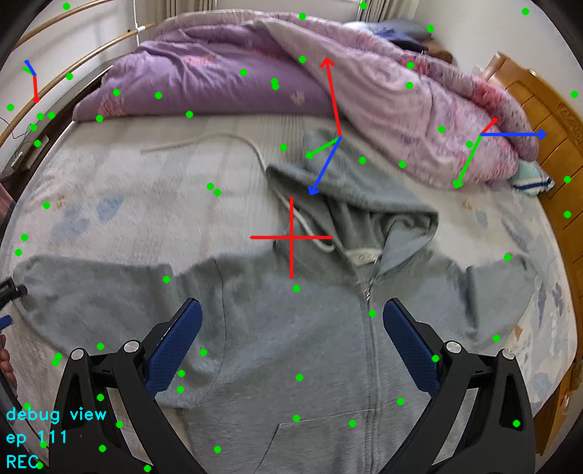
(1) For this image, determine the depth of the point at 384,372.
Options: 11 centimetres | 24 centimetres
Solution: 24 centimetres
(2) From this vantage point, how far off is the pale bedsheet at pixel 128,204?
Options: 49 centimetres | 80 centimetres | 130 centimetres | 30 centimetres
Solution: 30 centimetres
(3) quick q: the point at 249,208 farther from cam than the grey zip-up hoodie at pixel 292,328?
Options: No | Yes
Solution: Yes
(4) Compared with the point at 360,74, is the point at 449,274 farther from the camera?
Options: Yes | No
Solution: No
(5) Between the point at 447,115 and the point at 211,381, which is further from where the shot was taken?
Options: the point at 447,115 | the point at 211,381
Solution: the point at 447,115
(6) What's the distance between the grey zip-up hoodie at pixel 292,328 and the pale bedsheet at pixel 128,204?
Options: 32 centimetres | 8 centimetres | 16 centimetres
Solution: 32 centimetres
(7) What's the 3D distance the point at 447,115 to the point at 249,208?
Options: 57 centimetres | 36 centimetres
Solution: 57 centimetres
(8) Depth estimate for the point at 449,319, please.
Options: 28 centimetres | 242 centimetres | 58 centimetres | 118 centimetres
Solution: 28 centimetres
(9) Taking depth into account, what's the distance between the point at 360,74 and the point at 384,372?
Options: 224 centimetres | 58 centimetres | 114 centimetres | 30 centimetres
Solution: 58 centimetres
